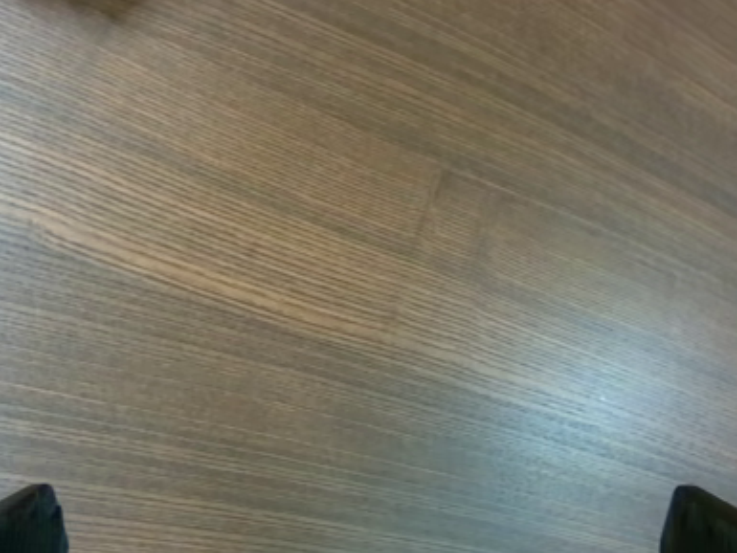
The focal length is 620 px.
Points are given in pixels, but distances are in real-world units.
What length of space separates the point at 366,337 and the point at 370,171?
0.081 m

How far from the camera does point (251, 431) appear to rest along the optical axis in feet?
0.922

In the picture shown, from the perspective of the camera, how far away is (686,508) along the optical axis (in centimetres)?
8.8

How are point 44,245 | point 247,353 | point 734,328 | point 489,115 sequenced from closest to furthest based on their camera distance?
point 44,245, point 247,353, point 489,115, point 734,328

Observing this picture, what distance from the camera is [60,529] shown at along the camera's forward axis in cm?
9.5

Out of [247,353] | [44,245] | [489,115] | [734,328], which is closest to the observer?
[44,245]

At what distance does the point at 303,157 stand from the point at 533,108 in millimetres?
133

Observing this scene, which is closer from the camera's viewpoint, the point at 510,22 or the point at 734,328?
the point at 510,22

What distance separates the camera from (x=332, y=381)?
0.969 feet

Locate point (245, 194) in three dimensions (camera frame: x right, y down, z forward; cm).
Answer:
(-5.5, -3.7, 28.1)

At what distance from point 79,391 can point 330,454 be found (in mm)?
115

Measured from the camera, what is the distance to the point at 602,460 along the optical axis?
35.4 centimetres

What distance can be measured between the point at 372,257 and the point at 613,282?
5.90 inches

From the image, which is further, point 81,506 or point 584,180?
point 584,180

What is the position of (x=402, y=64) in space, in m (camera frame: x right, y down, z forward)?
(0.017, -0.105, 0.310)

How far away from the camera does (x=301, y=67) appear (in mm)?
291

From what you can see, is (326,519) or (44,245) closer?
(44,245)

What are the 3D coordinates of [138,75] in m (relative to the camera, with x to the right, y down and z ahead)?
(-0.097, -0.085, 0.265)

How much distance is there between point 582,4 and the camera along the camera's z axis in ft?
1.147

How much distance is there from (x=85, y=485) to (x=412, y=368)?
15.6 cm

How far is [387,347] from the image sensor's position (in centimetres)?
30.6

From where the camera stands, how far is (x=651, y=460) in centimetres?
36.8

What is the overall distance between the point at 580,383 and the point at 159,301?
23.0 centimetres
